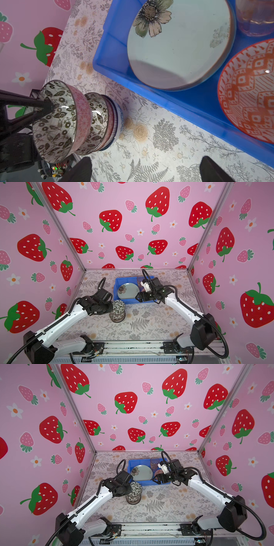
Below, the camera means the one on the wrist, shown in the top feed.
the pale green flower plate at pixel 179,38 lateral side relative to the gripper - right
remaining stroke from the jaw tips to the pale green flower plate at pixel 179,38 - 20.5 centimeters
